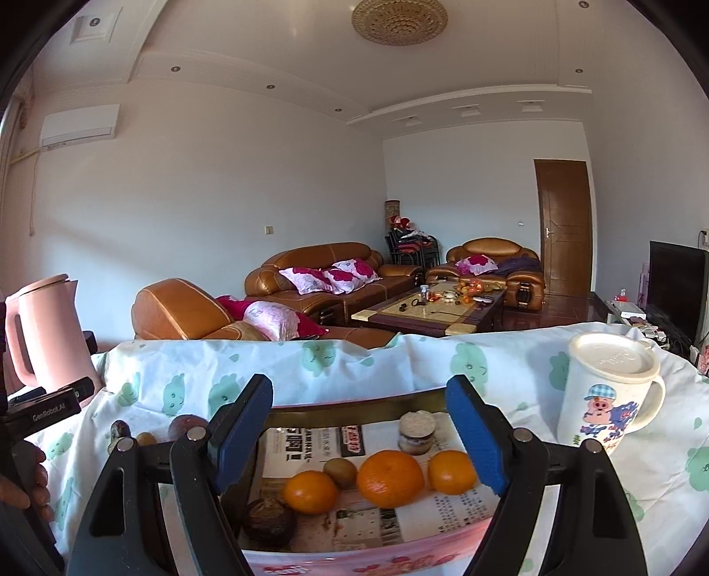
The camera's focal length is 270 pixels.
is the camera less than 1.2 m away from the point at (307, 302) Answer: No.
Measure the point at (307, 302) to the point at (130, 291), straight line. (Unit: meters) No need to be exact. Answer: 1.6 m.
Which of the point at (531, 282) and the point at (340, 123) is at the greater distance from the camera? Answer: The point at (340, 123).
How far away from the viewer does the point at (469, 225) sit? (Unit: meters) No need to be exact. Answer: 3.9 m.
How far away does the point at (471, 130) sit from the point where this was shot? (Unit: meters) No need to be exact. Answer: 3.5 m.
